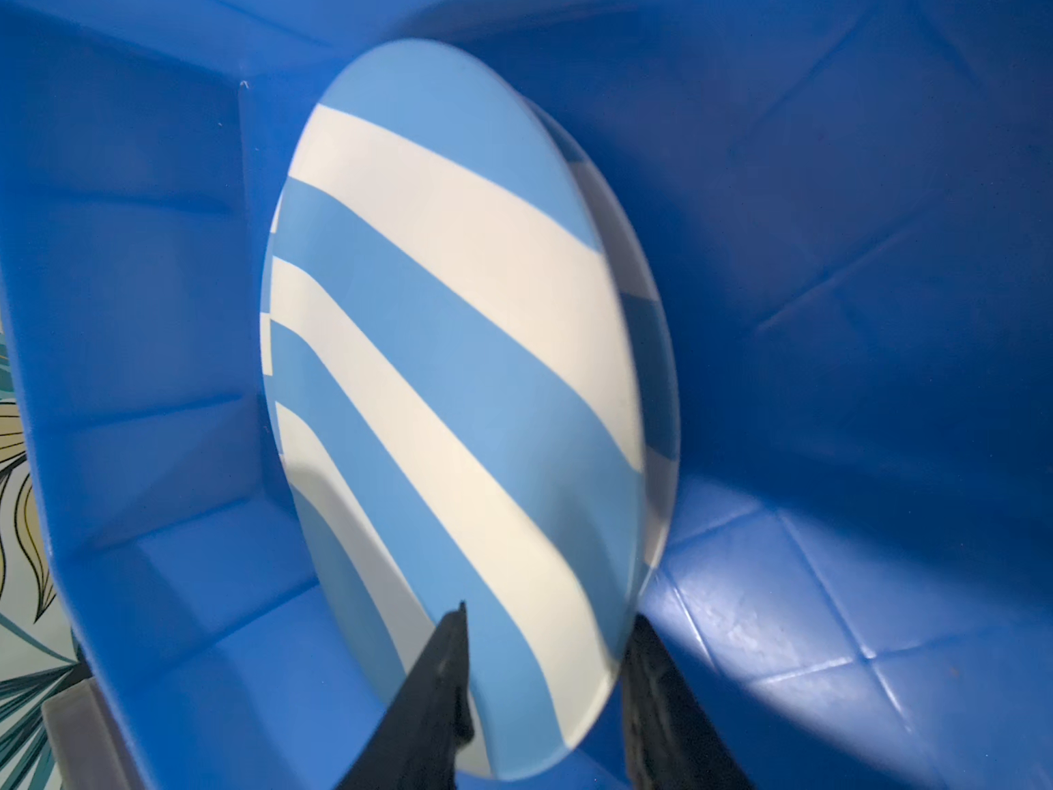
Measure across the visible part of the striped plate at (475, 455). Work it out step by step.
Real size ≈ 17.1 cm
Edges: (375, 50), (575, 745)
Apparent size = √((575 − 375)² + (745 − 50)²) = 723 px
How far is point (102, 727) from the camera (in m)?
0.240
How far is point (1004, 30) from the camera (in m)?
0.079
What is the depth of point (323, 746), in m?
0.155
